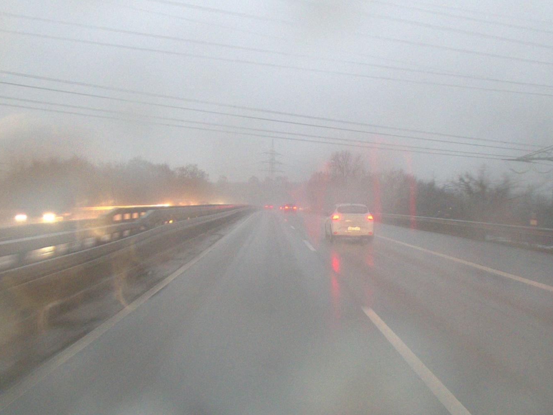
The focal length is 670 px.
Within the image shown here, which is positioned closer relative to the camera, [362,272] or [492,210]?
[362,272]

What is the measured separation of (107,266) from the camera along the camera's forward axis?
523 inches

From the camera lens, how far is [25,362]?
246 inches

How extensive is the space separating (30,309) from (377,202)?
18.1 meters

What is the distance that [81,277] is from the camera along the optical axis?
37.8 ft

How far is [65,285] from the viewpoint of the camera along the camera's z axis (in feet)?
34.3

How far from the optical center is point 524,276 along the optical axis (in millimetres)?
14200

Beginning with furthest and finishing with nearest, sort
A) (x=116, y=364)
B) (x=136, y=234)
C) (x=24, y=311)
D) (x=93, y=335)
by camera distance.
(x=136, y=234), (x=24, y=311), (x=93, y=335), (x=116, y=364)

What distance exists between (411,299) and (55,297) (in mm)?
5478

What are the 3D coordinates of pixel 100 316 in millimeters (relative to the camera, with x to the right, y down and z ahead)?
(-2334, 1379, 8929)

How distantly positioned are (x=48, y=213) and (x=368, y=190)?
1603cm

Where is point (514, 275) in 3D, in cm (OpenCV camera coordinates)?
(514, 140, 1434)

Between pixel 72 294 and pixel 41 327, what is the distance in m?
1.76

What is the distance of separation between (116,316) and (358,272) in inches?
676

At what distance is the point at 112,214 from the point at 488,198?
81.5 feet

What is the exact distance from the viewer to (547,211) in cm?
2360

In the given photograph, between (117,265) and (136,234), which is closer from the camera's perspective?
(117,265)

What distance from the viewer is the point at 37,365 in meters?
6.19

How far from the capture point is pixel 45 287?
33.6ft

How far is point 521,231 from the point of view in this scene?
25.3 metres

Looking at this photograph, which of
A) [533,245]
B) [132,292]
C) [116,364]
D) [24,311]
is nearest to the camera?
[116,364]

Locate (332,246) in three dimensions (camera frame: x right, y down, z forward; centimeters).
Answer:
(209, 140, 2513)
